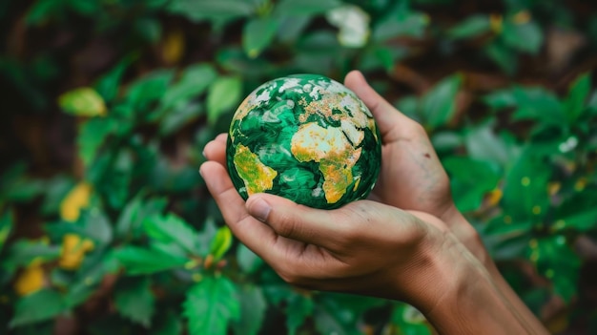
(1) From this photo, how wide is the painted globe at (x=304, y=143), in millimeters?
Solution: It's about 87 mm across.
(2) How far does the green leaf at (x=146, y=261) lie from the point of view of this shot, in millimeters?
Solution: 610 mm.
